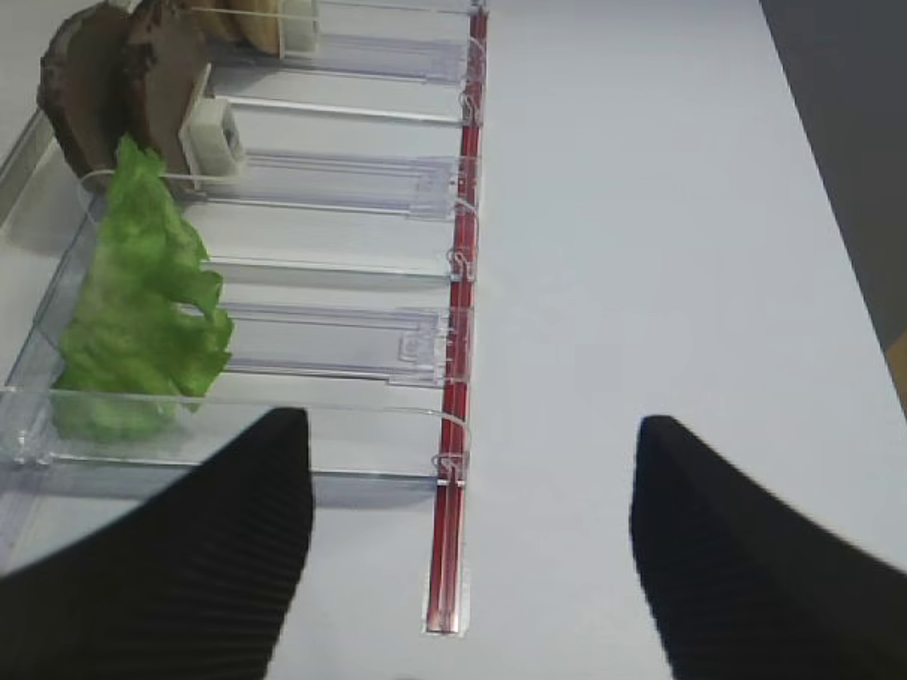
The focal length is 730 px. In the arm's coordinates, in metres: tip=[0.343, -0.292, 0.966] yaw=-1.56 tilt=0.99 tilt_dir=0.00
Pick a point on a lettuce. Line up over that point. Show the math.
Lettuce: pixel (147, 331)
Where the gripper would land: (473, 645)
Error right in the picture ~ -0.122 m
Error up in the picture ~ 0.096 m
Picture right, in the arm's axes = (cos(yaw), sin(yaw)) = (cos(-1.56), sin(-1.56)) = (0.011, -1.000)
Picture up, in the arm's axes = (-sin(yaw), cos(yaw)) = (1.000, 0.011)
Move = error right * picture right + error up * picture up = -0.122 * (0.011, -1.000) + 0.096 * (1.000, 0.011) = (0.095, 0.123) m
New position = tip + move = (0.343, -0.292) + (0.095, 0.123) = (0.438, -0.169) m
Length of the move = sqrt(0.095**2 + 0.123**2) = 0.155 m
Lined up to begin with (within 0.02 m)? 0.155 >= 0.02, so no
